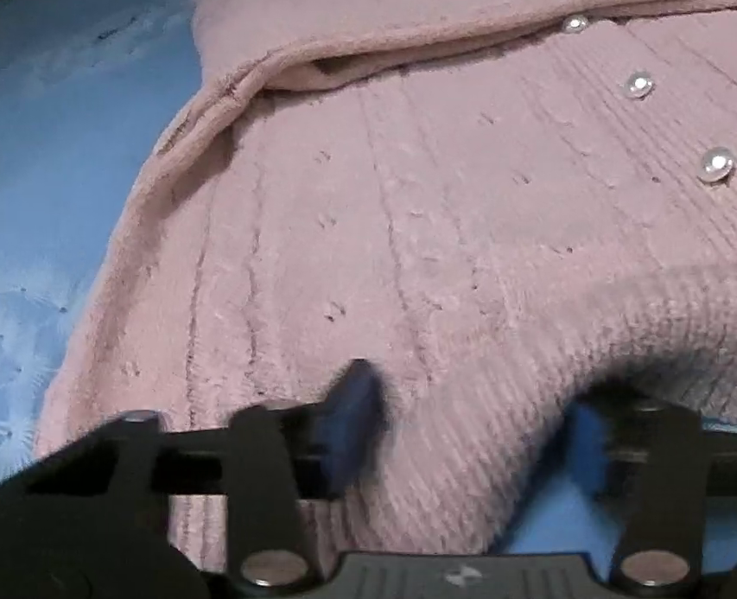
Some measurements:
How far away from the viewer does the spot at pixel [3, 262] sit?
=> 287 mm
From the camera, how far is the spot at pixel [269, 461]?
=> 91 mm
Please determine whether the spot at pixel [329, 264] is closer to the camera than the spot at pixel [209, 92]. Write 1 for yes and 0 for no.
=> 1
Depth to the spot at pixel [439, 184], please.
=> 227 mm
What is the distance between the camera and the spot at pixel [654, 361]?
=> 120 mm
